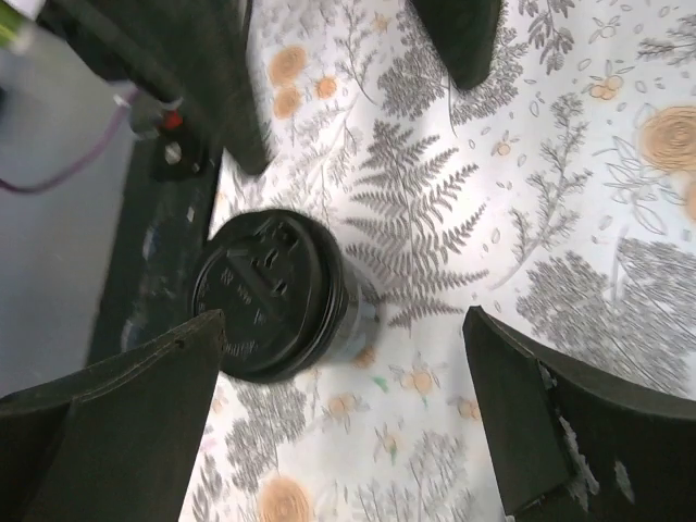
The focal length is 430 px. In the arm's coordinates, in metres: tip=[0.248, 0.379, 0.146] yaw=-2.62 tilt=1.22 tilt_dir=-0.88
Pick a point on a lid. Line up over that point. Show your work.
Lid: at (259, 272)
Where the gripper would land: (434, 355)
Error right in the picture ≈ -0.059 m
Error up in the picture ≈ 0.033 m
Picture right, in the arm's axes = (cos(yaw), sin(yaw)) = (cos(-2.62), sin(-2.62)) = (-0.867, -0.498)
Picture up, in the arm's axes = (-sin(yaw), cos(yaw)) = (0.498, -0.867)
Move = error right · picture right + error up · picture up = -0.059 · (-0.867, -0.498) + 0.033 · (0.498, -0.867) = (0.068, 0.001) m
Goal = tip + move = (0.248, 0.379) + (0.068, 0.001) = (0.316, 0.380) m
Length of the move = √(0.068² + 0.001²) = 0.068 m
Lined up to begin with (within 0.02 m)? 0.068 ≥ 0.02, so no
